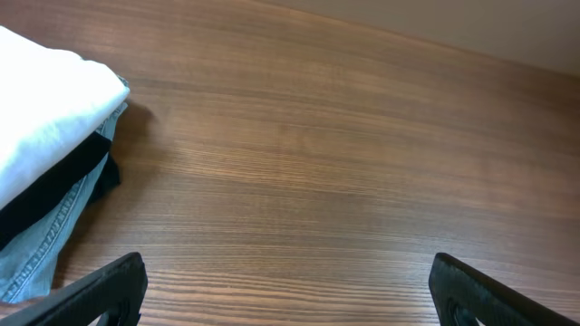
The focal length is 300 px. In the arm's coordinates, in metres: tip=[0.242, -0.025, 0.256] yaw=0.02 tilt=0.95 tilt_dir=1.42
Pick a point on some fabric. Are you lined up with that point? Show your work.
Fabric: pixel (63, 91)
Where the gripper would land if lowered straight down: (232, 300)
Gap right in the picture: about -0.169 m
Gap up in the picture: about 0.157 m
Picture right, in the arm's axes = (cos(yaw), sin(yaw)) = (cos(0.02), sin(0.02)) = (1.000, 0.020)
Picture up, in the arm's axes = (-sin(yaw), cos(yaw)) = (-0.020, 1.000)
Move = gap right * picture right + gap up * picture up = -0.169 * (1.000, 0.020) + 0.157 * (-0.020, 1.000) = (-0.172, 0.154) m
Goal = tip + move = (0.242, -0.025) + (-0.172, 0.154) = (0.070, 0.129) m
Distance to move = sqrt((-0.172)^2 + 0.154^2) = 0.231 m
Lined up (within 0.02 m)? 0.231 >= 0.02, so no
